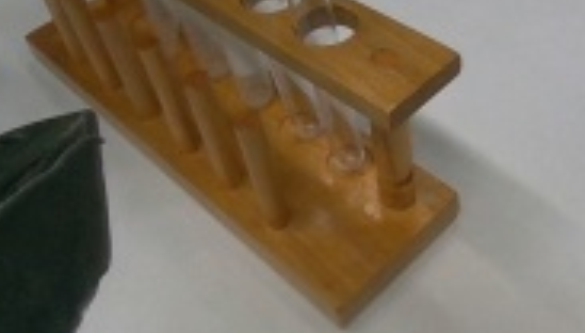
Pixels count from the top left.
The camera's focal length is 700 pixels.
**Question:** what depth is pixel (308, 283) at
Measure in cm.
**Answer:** approx. 25.5 cm

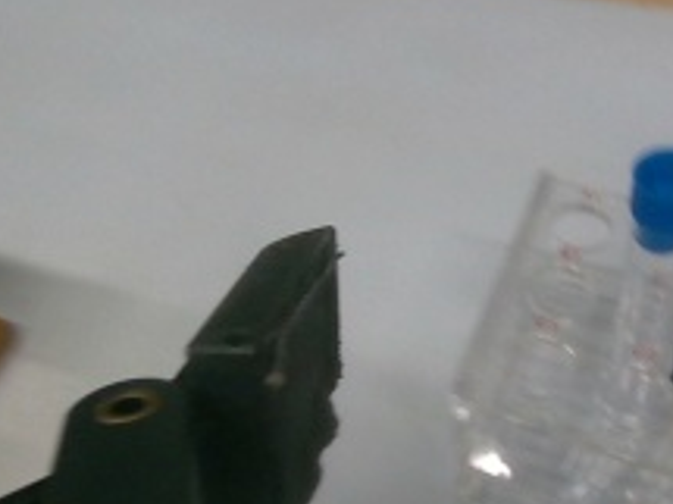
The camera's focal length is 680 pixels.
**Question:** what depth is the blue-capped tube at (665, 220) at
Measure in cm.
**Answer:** approx. 13.3 cm

